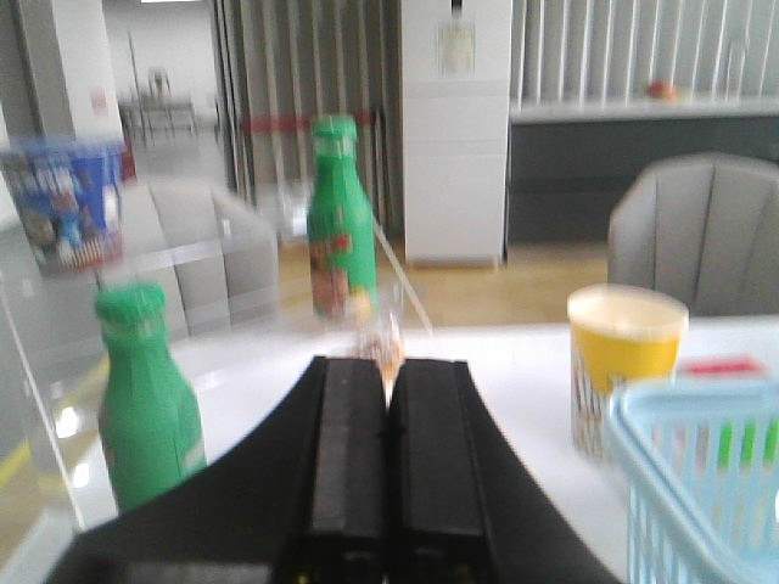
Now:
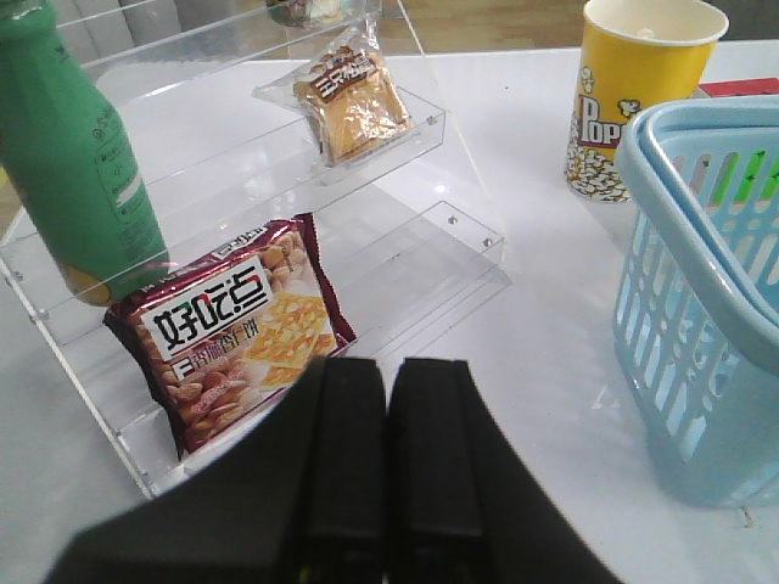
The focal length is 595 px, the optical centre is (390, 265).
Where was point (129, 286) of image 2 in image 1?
hidden
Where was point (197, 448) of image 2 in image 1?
out of view
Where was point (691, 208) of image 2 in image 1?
[663, 476]
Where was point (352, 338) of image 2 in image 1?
out of view
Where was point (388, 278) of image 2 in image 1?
hidden
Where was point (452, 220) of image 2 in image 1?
hidden
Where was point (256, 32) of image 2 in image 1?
[304, 325]
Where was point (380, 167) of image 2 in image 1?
hidden
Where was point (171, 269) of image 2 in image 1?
hidden
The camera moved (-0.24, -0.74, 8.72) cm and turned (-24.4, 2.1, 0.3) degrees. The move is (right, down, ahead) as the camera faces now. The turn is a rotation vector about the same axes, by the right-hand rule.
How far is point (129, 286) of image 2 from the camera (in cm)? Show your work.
Same point in image 1: hidden, so can't triangulate
Depth ≈ 37.5 cm
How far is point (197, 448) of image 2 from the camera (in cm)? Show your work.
Same point in image 1: out of view, so can't triangulate
Depth ≈ 40.0 cm
